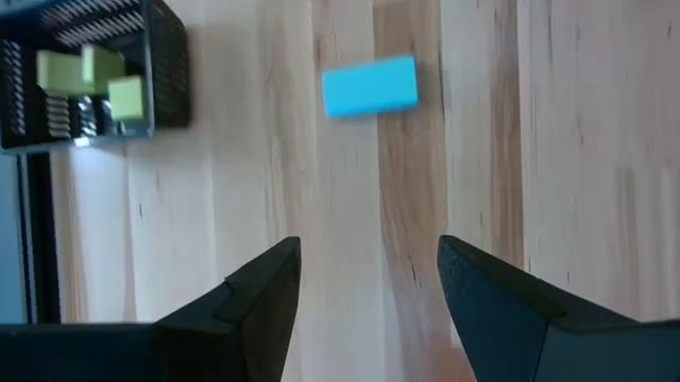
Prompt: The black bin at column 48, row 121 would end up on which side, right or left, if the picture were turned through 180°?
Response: right

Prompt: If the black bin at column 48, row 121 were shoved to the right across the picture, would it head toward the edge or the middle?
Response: the middle

